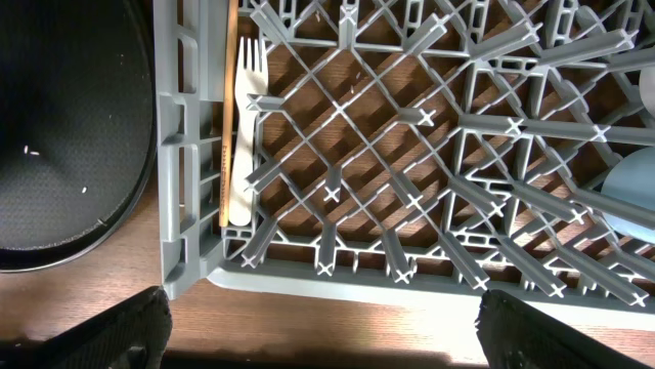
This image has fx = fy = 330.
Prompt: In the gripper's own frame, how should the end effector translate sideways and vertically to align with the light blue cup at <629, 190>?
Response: 0.234 m right, 0.038 m down.

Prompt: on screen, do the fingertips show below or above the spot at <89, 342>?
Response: Above.

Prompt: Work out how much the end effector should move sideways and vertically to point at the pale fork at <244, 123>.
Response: 0.069 m left, 0.001 m up.

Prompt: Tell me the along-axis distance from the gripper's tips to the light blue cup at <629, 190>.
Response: 0.158 m.

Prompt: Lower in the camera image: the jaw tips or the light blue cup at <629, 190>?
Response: The jaw tips.

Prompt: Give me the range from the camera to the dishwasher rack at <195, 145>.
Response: 0.231 m.

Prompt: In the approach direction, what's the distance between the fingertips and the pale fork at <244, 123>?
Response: 0.202 m.

